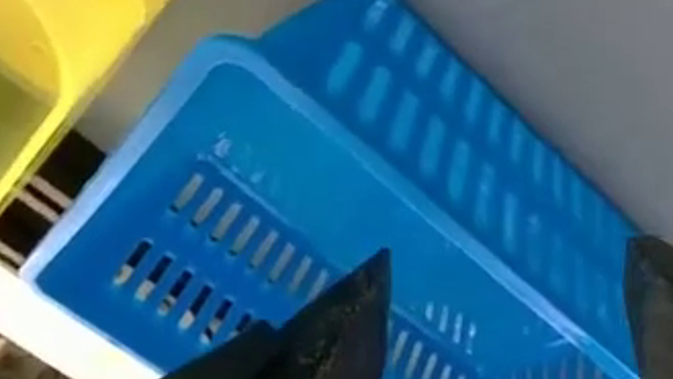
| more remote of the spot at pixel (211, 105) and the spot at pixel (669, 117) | the spot at pixel (211, 105) |
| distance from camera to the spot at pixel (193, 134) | 7.9 inches |
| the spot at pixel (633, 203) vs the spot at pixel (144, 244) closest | the spot at pixel (633, 203) |
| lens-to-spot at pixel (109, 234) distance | 7.5 inches |
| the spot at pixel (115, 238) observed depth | 7.5 inches |
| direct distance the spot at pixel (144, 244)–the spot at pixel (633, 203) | 5.3 inches |
